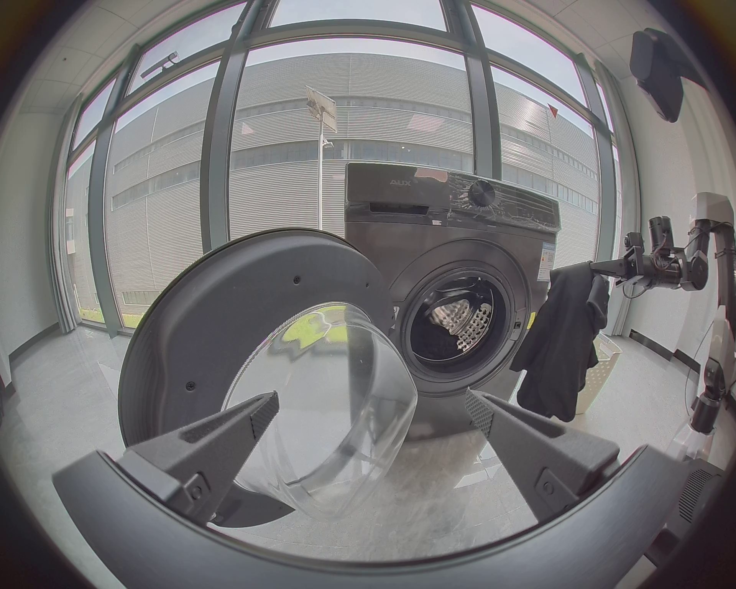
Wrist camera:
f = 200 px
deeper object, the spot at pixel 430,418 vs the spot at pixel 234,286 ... spot at pixel 430,418
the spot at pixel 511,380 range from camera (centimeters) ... 56
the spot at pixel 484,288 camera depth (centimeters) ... 47
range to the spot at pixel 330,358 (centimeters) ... 22
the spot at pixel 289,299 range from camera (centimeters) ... 18
